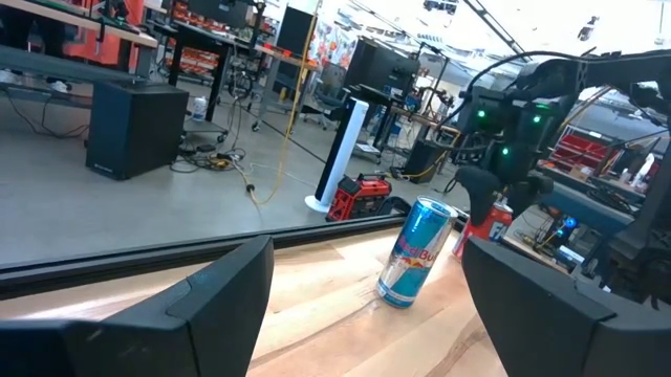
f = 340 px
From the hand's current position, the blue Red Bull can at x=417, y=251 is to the right.
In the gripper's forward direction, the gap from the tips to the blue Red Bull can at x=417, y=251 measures 0.245 metres.
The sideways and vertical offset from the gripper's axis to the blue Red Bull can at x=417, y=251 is 0.080 metres right and 0.141 metres down.
